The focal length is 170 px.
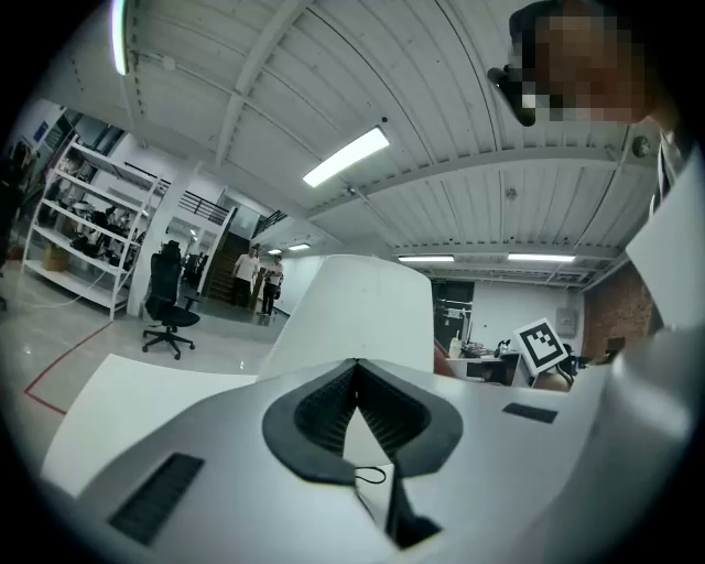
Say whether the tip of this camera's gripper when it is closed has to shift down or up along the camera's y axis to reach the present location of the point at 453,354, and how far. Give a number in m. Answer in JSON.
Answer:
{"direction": "down", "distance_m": 0.657}

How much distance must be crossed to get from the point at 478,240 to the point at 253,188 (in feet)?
14.410

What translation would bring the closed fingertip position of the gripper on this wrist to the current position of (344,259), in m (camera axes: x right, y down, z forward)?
(-0.017, -0.073, 0.056)

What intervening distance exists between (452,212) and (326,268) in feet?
9.539

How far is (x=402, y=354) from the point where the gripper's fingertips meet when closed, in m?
0.046

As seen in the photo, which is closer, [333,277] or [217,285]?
[333,277]

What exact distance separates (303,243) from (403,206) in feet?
10.251

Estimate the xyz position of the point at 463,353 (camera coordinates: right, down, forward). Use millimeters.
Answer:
(1105, 745, 1417)

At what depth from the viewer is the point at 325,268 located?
0.172 meters

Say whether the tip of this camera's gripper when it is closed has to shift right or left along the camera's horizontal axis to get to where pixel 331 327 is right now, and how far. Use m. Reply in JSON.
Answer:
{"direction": "left", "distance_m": 0.027}

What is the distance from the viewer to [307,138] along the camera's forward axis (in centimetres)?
168.2

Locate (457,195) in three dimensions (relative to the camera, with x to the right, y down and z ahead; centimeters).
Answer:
(147.9, -119.2, 198.7)

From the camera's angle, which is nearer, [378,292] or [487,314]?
[378,292]

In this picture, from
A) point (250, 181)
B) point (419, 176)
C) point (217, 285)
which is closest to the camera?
point (419, 176)

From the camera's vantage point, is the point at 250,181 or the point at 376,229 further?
the point at 376,229

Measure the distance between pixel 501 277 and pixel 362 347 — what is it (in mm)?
4912

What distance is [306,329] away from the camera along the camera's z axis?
5.60 inches

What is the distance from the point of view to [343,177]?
2280 millimetres

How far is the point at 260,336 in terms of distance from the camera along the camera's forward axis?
2.963 meters

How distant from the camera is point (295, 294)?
4818 millimetres

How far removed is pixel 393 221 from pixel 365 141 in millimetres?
1972

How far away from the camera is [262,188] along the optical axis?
2.700 metres

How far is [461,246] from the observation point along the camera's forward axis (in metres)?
3.074

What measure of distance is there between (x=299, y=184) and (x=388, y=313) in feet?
10.369

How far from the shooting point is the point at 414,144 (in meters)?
1.479

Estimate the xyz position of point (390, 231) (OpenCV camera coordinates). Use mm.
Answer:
(798, -1025, 3461)

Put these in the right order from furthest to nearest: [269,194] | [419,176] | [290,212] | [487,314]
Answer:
1. [487,314]
2. [290,212]
3. [269,194]
4. [419,176]
